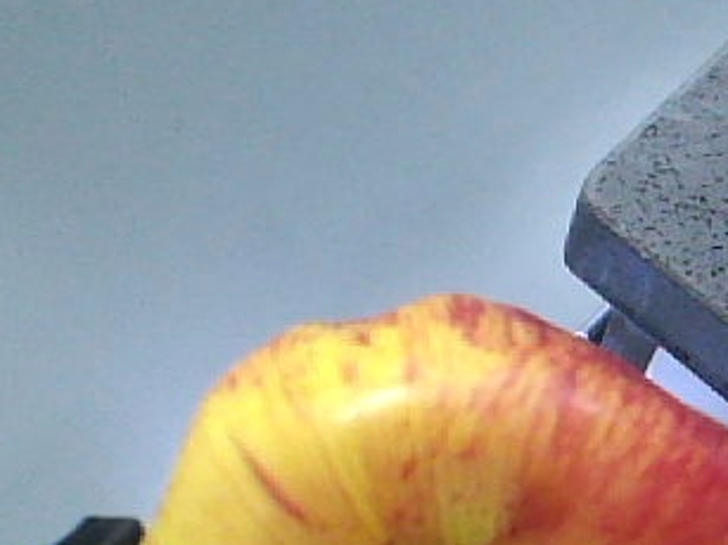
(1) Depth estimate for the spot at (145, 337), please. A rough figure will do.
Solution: 1.2 metres.
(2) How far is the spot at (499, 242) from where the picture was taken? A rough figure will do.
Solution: 1.2 metres.
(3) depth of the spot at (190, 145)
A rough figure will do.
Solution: 1.3 metres.
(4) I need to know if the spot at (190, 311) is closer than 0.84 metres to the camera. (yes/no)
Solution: No.
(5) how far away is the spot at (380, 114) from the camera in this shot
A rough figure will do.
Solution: 1.3 metres.
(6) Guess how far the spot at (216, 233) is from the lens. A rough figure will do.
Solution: 1.3 metres.
